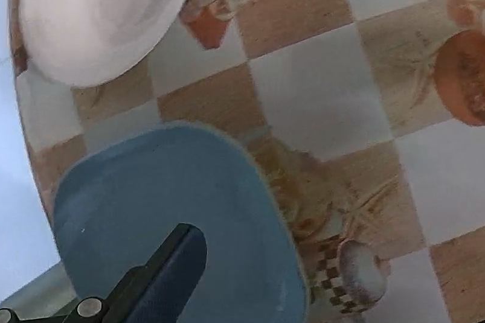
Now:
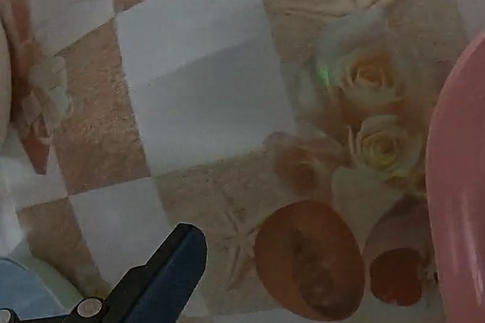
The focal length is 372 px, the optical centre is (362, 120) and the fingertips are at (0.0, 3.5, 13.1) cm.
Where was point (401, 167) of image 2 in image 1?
out of view
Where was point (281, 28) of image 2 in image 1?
out of view
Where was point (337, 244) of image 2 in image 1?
out of view
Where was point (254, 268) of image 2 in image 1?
[433, 84]
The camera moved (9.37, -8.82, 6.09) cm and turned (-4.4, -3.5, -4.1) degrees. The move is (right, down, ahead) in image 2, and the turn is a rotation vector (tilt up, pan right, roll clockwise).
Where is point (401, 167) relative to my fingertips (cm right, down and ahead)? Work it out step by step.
Match in image 1: out of view, so can't triangulate
Depth ≈ 12.4 cm
Right of the camera = (x - centre x) × depth / focal length = (401 - 362) × 12.4 / 372 = 1.3 cm
Down from the camera = (y - centre y) × depth / focal length = (167 - 120) × 12.4 / 372 = 1.6 cm
Offset = (right, down, depth) - fingertips = (1.3, 1.6, 12.4) - (0.0, 3.5, 13.1) = (1.3, -1.9, -0.7) cm
Between the fingers? no
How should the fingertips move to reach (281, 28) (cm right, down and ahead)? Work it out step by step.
Match in image 1: out of view, so can't triangulate
Depth ≈ 12.0 cm
Right of the camera ≈ -2.7 cm
Down from the camera ≈ -3.1 cm
Offset = (right, down, depth) - fingertips = (-2.7, -3.1, 12.0) - (0.0, 3.5, 13.1) = (-2.7, -6.6, -1.1) cm
Between the fingers? no
